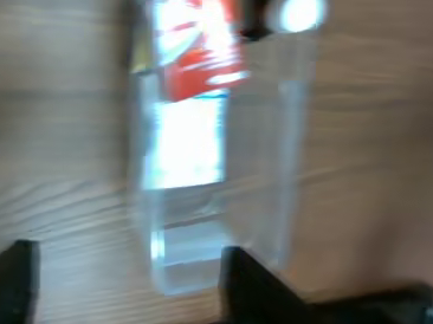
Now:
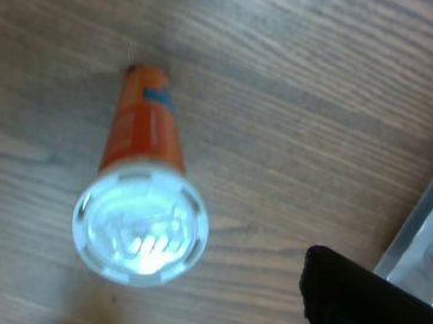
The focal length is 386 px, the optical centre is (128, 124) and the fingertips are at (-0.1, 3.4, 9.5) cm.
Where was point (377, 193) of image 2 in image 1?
[101, 131]
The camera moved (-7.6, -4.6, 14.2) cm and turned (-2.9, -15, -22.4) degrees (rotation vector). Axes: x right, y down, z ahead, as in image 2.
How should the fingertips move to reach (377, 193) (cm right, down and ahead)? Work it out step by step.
Match in image 1: (101, 131)
Lens distortion: small
Corrected for the turn = (101, 131) rotated by (2.9, 15, 22.4) degrees = (204, 121)
Parallax in x = 204 - 377 = -173 px
Pixels from centre = 204 - 128 = 76 px
Depth = (focal length × move right - pixels from centre × move ahead) / parallax = (386 × (-7.6) - 76 × 14.2) / (-173) = (-2933.6 - 1079.2) / (-173) = -4012.8 / (-173) = 23.2 cm
Right of the camera ≈ 15.2 cm
Down from the camera ≈ 4.2 cm
Offset = (right, down, depth) - fingertips = (15.2, 4.2, 23.2) - (-0.1, 3.4, 9.5) = (15.3, 0.8, 13.7) cm
Would the fingertips close on that exact spot? no
